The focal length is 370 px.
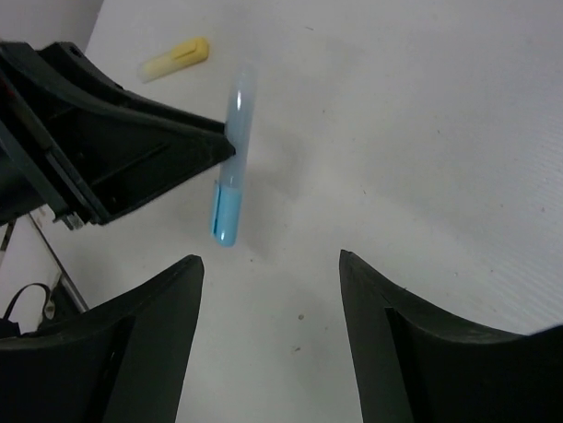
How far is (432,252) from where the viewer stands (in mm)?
247

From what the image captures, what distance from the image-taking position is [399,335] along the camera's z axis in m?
0.073

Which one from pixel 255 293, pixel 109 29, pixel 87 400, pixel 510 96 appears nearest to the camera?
pixel 87 400

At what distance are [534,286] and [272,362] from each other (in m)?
0.206

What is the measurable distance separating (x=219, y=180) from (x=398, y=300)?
162 millimetres

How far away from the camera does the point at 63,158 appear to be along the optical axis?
0.627 ft

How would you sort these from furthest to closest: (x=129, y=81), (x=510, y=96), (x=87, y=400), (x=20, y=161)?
(x=129, y=81) > (x=510, y=96) > (x=20, y=161) > (x=87, y=400)

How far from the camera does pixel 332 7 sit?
313 millimetres

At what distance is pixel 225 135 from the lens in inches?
8.63

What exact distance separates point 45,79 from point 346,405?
284 mm

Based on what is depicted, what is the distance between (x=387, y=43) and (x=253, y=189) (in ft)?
0.544

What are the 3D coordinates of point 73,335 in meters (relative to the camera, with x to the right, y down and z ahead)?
(-0.040, 0.024, 0.069)

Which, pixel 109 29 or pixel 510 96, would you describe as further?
pixel 109 29

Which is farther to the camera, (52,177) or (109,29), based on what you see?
(109,29)

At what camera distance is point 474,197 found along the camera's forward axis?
0.773 ft

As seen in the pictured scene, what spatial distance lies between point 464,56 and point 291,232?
18.4 centimetres

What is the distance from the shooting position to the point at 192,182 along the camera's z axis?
0.394m

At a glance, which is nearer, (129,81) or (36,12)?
(129,81)

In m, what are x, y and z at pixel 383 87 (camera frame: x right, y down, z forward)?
(0.079, -0.096, 0.279)

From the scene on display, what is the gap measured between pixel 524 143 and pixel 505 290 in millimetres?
92

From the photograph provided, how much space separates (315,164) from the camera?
30.7 centimetres

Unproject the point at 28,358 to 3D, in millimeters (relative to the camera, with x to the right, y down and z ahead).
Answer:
(-34, 20, 49)

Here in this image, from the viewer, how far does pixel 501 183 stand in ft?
0.745
